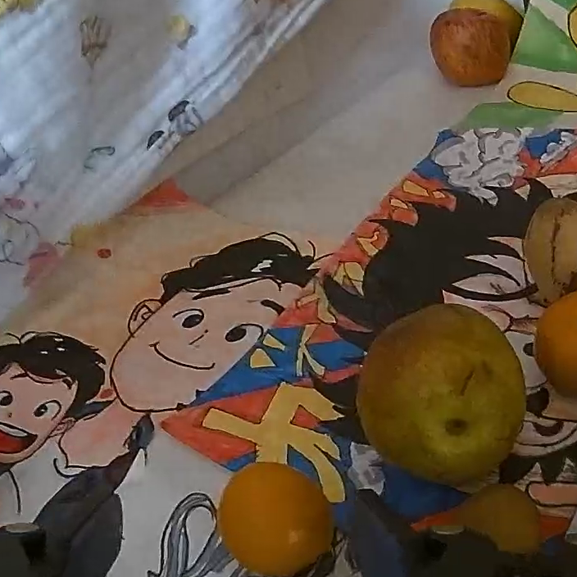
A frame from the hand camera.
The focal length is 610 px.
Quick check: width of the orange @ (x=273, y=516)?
33 mm
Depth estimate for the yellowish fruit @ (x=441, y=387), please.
154 mm
